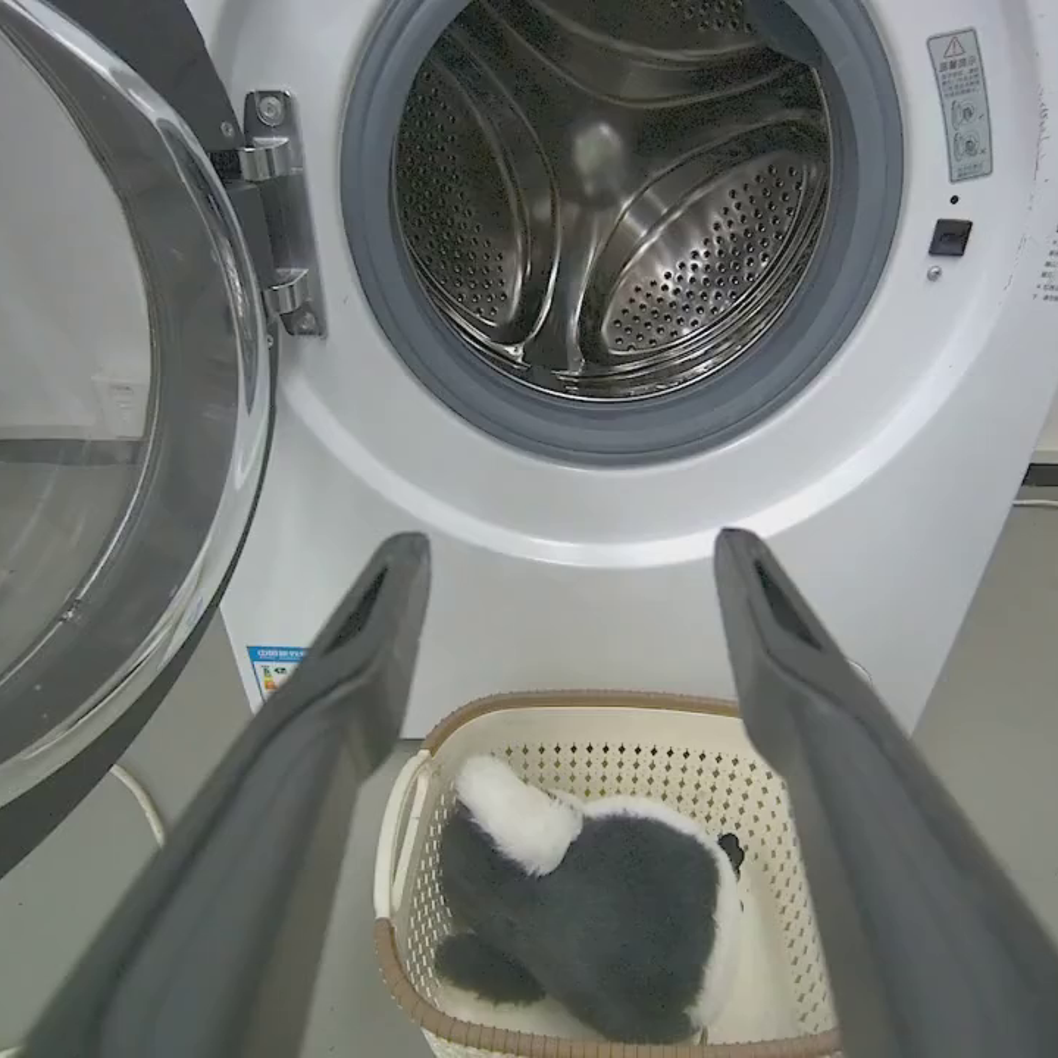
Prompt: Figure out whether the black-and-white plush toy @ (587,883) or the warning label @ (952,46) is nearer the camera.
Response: The warning label is in front.

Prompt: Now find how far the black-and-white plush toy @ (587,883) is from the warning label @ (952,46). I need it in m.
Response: Roughly 0.540 m.

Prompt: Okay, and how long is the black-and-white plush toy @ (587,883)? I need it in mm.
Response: Around 207 mm long.

